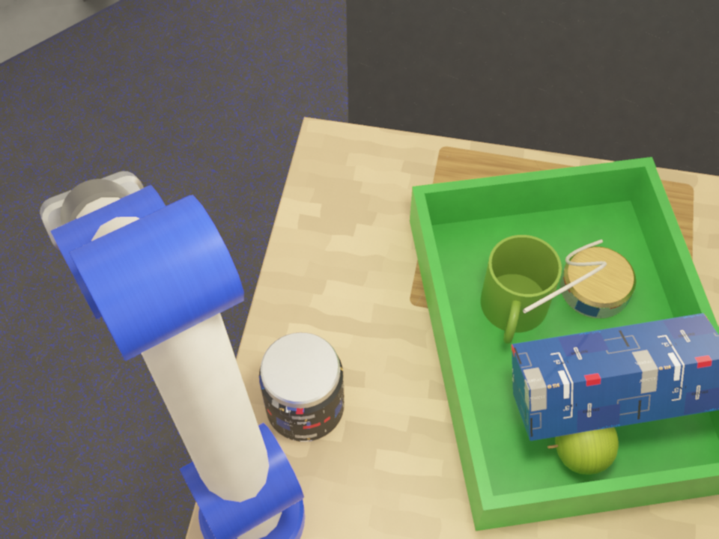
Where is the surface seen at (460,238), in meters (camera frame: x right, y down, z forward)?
(0.127, -0.039, 1.166)

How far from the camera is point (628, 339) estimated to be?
957mm

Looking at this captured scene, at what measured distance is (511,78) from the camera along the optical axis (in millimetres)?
1629

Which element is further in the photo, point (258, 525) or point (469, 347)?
point (469, 347)

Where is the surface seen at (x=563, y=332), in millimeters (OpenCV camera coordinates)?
(242, 75, 1096)

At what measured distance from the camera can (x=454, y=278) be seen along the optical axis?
1.135 m

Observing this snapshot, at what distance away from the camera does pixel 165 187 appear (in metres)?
2.287

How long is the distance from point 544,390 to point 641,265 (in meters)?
0.308

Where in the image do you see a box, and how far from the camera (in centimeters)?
(616, 376), 91.6 centimeters

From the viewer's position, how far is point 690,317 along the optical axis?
97.5 cm

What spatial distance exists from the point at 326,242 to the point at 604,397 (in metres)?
0.406

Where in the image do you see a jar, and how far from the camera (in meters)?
(302, 386), 0.950 meters

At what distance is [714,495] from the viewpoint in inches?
39.26

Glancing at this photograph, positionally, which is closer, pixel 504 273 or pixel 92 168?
pixel 504 273

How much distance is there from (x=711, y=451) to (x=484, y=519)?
0.913ft

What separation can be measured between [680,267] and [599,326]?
114 mm

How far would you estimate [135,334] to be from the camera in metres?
0.601

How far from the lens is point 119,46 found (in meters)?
2.534
